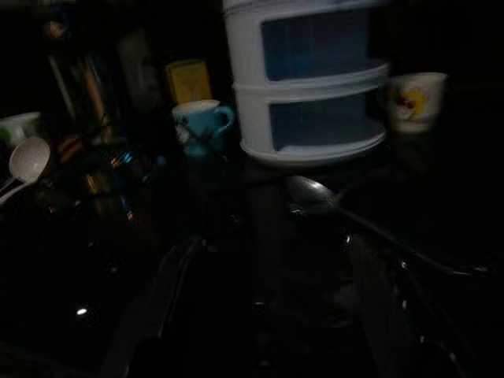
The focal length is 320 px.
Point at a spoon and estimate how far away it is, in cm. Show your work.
Pixel: (28, 159)
Endpoints: (9, 166), (37, 180)
Apparent span = √((37 − 9)² + (180 − 166)²) = 31 px
Actual span ≈ 5.1 cm
Depth = focal length × actual span / apparent span = 320 × 5.1 / 31 = 52.6 cm
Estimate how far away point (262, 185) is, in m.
0.42
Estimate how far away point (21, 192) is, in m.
0.48
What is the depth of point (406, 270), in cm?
8.1
